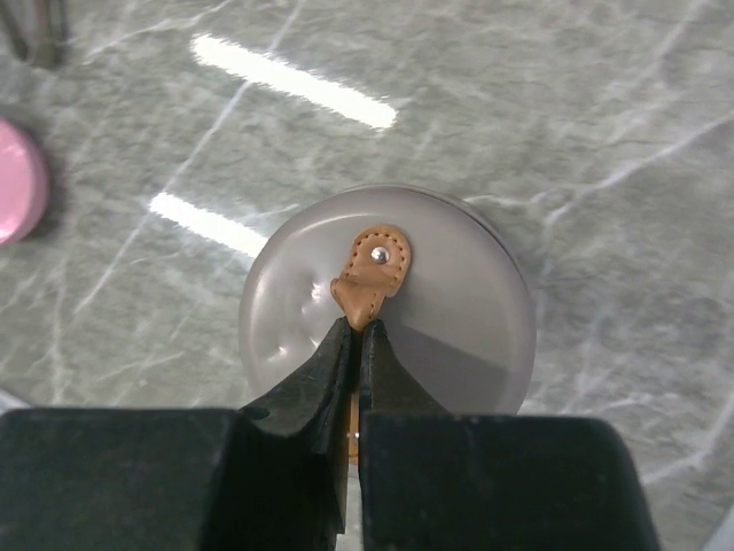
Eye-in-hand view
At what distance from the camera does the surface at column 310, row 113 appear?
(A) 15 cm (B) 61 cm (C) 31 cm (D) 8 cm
C
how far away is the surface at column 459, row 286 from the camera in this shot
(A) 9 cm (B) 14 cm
B
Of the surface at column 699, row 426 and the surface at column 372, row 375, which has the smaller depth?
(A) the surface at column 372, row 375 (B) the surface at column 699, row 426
A
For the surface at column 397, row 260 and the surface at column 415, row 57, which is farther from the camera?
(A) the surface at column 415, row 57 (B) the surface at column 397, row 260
A
